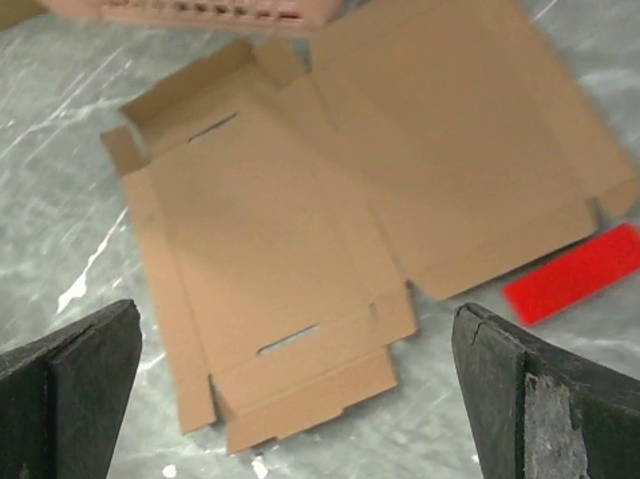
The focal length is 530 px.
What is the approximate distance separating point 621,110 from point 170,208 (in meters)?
0.346

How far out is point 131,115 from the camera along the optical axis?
455mm

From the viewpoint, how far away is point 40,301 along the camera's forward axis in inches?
18.11

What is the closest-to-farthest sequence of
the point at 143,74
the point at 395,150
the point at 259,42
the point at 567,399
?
the point at 567,399 < the point at 395,150 < the point at 259,42 < the point at 143,74

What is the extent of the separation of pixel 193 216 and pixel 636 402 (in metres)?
0.392

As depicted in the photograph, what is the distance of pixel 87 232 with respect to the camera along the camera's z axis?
0.465 meters

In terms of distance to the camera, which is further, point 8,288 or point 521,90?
point 8,288

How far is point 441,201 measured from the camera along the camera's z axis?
0.374 meters

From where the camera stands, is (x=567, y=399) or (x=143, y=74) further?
(x=143, y=74)

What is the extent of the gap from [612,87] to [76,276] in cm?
44.4

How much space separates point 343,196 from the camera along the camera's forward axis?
39.8cm

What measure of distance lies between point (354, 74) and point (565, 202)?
190mm

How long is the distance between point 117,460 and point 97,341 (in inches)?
12.93

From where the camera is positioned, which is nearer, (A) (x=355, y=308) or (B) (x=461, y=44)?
(A) (x=355, y=308)

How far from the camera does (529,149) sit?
1.195 ft

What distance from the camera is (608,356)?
31.5 centimetres

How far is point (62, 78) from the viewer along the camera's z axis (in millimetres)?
530

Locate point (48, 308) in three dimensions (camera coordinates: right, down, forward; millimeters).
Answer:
(-237, 60, 455)

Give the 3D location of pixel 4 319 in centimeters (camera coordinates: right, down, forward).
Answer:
(-28.4, 7.2, 46.7)

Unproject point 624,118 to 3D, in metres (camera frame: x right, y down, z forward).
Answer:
(0.203, -0.081, 0.351)

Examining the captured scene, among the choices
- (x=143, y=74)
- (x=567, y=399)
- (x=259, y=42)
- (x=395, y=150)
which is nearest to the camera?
(x=567, y=399)

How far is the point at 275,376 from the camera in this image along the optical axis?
374 mm

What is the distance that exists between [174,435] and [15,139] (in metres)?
0.347
